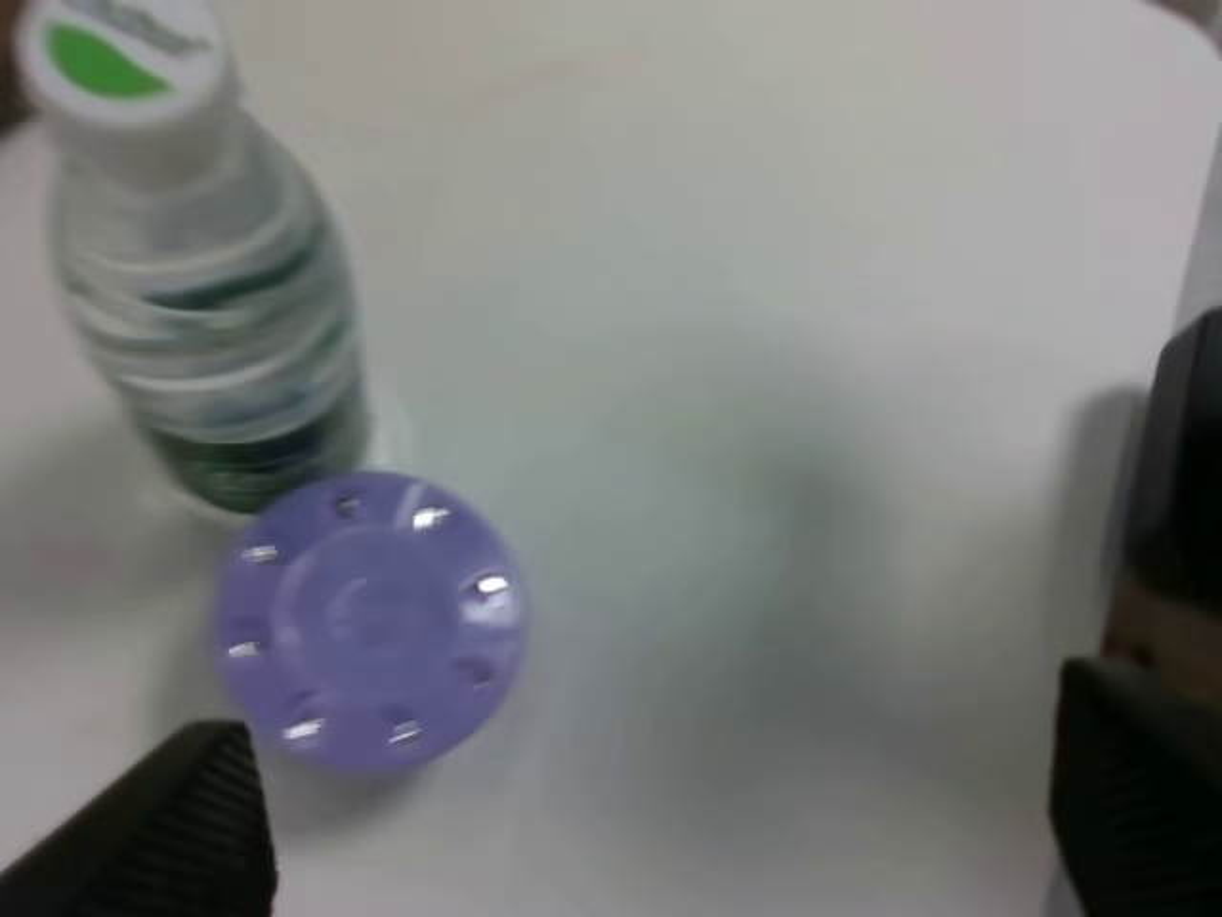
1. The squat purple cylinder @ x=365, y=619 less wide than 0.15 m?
yes
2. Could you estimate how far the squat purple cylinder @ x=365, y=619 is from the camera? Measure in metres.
0.275 m
